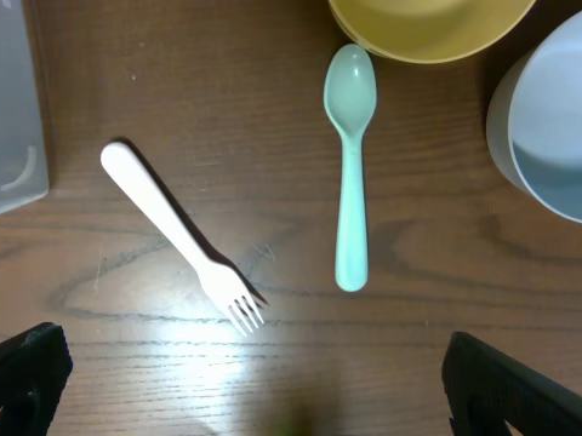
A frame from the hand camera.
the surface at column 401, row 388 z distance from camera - 0.30 m
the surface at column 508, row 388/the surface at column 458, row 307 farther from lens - The surface at column 458, row 307
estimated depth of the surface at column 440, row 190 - 0.28 m
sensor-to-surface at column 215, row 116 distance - 0.26 m
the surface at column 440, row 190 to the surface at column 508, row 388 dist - 0.21 m
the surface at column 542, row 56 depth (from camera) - 0.26 m
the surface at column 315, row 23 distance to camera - 0.25 m
